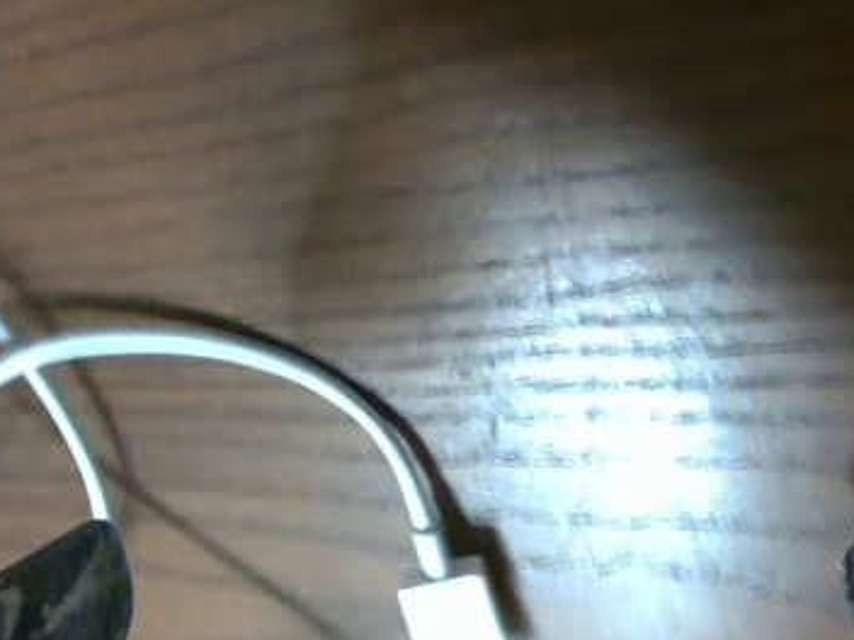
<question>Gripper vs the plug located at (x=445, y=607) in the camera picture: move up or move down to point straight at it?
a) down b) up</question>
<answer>a</answer>
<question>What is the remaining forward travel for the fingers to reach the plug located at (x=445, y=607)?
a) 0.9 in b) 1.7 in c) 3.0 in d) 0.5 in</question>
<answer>a</answer>
